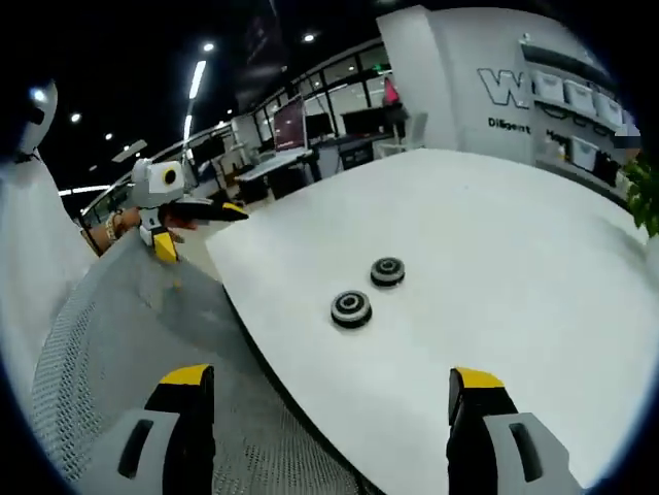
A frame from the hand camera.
### Find the depth of the surface at [340, 94]. Reply in plain English.
I'd estimate 328.2 cm.

### I need the actual distance from the wheels at [351, 308] to the surface at [340, 94], not the on-screen one. Reply in plain English.
It's about 445.0 cm.

### Camera-to-wheels at [351, 308] range? Reply in plain English.
Estimated at 30.7 cm.

### the depth at the surface at [441, 93]? Reply in plain English.
163.7 cm.

### Quick one: the surface at [424, 357] or the surface at [258, 341], which is farther out from the camera? Reply in plain English.
Farther: the surface at [258, 341]

### Report the depth value at the surface at [439, 399]. Reply in plain English.
The surface at [439, 399] sits about 17.6 cm away.

### Measure the straight-line distance from the surface at [441, 93] to the surface at [283, 425]. Reply in plain English.
~280.9 cm

### What's the difference between how far the surface at [470, 134] is and how far the surface at [283, 425] is from the camera? Reply in plain English.
155.4 cm, approximately.

